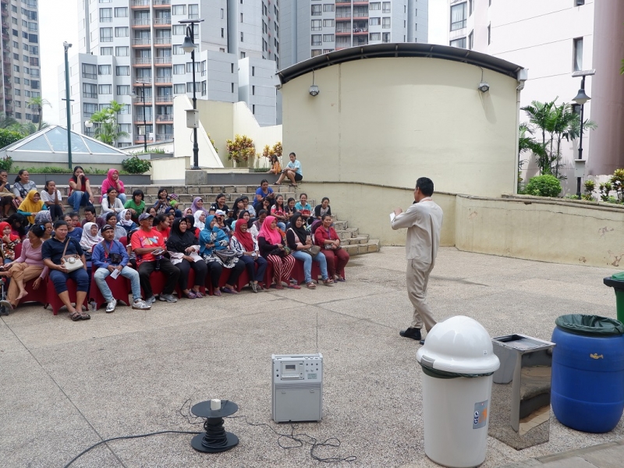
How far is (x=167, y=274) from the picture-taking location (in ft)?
31.0

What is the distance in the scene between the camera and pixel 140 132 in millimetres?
75868

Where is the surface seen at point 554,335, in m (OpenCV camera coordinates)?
(2.12, 0.89, 4.71)

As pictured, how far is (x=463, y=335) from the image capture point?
145 inches

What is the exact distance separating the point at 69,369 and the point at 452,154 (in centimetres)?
1427

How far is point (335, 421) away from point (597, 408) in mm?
2163

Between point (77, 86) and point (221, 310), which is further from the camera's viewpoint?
point (77, 86)

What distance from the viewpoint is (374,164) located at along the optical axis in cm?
1762

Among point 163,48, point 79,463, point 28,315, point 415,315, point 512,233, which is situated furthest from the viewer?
point 163,48

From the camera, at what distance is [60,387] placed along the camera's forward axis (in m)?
5.36

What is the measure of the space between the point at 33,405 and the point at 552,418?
469 centimetres

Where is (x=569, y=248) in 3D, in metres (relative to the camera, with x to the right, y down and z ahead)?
(6.68, 0.38, 14.05)

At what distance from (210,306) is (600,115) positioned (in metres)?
29.7

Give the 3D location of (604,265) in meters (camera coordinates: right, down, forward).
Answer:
(7.27, 0.79, 13.44)

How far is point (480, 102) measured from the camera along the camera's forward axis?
17.7m

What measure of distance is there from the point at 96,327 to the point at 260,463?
467 cm

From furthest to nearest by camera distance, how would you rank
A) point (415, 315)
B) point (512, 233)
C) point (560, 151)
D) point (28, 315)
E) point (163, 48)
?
point (163, 48)
point (560, 151)
point (512, 233)
point (28, 315)
point (415, 315)

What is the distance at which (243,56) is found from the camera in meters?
71.7

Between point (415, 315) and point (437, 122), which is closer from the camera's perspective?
point (415, 315)

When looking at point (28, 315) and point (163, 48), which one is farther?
point (163, 48)

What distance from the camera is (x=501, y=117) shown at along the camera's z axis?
18159 millimetres

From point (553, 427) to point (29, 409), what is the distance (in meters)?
4.61

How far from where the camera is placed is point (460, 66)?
17514 mm
